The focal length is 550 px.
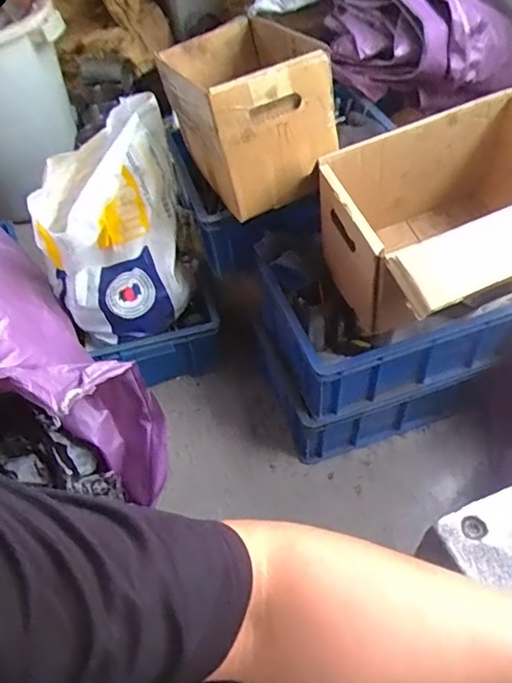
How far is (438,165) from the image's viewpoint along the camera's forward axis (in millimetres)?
846

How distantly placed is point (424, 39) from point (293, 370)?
1.961 ft

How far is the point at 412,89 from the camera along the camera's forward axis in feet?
3.359

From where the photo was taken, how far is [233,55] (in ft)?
3.129

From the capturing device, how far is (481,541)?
479mm

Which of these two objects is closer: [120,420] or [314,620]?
[314,620]

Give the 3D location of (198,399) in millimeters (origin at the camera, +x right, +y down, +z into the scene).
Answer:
(-119, 119, 1124)

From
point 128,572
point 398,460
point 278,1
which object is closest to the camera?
point 128,572

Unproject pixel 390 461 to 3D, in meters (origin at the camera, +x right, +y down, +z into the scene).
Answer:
(0.246, 0.220, 1.002)

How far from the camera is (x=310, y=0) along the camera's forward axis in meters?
1.230

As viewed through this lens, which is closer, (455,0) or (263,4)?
(455,0)

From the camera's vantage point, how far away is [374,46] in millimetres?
1004

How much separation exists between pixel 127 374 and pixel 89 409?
0.344 ft

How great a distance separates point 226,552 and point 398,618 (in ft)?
0.379

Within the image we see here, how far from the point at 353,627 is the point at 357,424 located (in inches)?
26.57

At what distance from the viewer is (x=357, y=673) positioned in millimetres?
338

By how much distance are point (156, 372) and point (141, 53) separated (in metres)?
0.994

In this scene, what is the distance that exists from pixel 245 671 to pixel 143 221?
74.6cm

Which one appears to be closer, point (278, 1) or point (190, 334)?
point (190, 334)

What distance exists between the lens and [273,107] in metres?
0.774

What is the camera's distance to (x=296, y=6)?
120.9 centimetres

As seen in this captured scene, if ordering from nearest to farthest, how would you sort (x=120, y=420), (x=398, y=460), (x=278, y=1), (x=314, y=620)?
(x=314, y=620)
(x=120, y=420)
(x=398, y=460)
(x=278, y=1)

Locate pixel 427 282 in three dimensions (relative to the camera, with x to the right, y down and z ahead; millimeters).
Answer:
(206, -70, 654)
